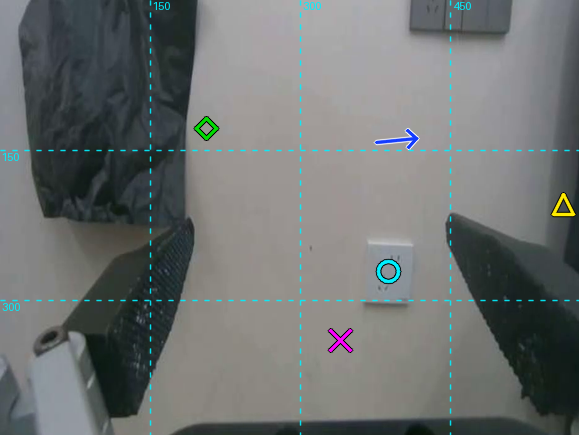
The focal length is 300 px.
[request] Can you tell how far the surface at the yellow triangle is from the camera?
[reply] It's about 581 millimeters away.
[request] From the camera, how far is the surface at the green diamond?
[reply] Roughly 527 millimeters from the viewpoint.
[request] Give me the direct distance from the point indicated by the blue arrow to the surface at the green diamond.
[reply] Around 381 millimeters.
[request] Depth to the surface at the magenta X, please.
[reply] Somewhere near 601 millimeters.
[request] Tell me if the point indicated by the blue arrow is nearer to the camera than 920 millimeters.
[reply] Yes.
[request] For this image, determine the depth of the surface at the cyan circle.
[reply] 584 millimeters.
